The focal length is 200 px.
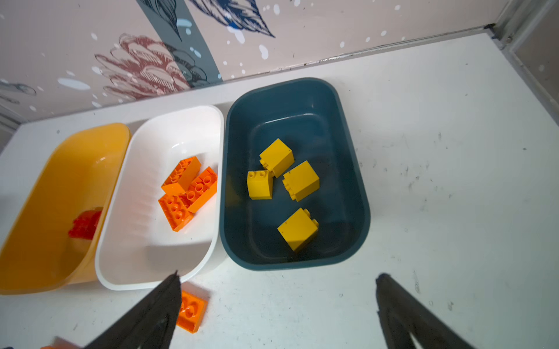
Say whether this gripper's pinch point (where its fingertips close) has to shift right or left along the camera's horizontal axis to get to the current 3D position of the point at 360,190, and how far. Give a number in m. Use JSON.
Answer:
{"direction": "right", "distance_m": 0.087}

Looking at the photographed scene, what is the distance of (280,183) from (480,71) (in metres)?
0.362

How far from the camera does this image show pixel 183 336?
0.244m

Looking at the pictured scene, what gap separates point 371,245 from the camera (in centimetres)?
24.4

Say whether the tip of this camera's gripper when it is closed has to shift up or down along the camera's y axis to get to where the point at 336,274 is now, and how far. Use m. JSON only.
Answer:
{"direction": "down", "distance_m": 0.066}

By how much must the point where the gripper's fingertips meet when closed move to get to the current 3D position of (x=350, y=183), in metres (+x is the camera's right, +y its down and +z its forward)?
(0.089, -0.037, 0.146)

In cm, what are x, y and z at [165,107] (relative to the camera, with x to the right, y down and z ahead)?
(-25.6, -13.5, 44.2)

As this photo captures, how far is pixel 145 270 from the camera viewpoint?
28.1cm

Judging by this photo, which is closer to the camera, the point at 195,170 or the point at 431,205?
the point at 431,205

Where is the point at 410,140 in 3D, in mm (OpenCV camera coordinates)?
(196, -44, 290)

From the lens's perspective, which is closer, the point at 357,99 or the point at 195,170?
the point at 195,170

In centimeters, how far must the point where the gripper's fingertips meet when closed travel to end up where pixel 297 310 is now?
17.3

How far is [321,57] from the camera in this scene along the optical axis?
426 millimetres

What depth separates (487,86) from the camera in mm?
301

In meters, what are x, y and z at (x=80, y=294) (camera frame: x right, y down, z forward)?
(-0.300, 0.174, 0.295)

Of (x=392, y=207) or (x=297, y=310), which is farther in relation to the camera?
(x=392, y=207)

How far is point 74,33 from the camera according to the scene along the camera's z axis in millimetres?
390

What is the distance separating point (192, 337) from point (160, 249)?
0.400ft

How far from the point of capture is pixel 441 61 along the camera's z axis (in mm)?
339

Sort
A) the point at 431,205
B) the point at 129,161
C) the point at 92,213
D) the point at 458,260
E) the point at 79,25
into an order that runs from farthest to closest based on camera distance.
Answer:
1. the point at 79,25
2. the point at 92,213
3. the point at 129,161
4. the point at 431,205
5. the point at 458,260

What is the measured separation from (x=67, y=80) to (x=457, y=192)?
806mm

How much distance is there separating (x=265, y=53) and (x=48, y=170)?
0.445 meters

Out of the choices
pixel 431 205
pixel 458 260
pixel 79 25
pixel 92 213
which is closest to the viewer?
pixel 458 260

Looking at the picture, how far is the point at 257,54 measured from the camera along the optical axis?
0.423 metres

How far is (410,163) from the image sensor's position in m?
0.276

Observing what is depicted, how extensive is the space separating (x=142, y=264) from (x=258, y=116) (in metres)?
0.274

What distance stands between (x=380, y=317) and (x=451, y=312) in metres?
0.190
